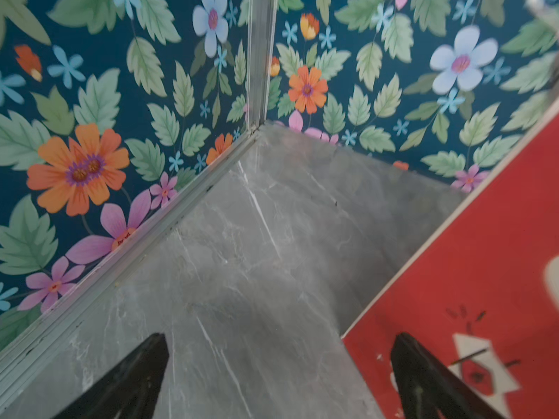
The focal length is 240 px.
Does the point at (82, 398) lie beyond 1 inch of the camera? Yes
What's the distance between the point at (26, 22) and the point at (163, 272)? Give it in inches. Somewhere around 9.0 inches.
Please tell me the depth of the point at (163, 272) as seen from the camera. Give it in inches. About 10.6 inches.
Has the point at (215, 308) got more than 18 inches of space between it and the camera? No
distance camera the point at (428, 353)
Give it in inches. Approximately 3.2 inches.
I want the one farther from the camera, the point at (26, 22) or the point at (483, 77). The point at (483, 77), I'd say.
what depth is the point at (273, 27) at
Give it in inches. It's about 18.2 inches away.
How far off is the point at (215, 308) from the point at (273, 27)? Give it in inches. Approximately 19.0 inches.
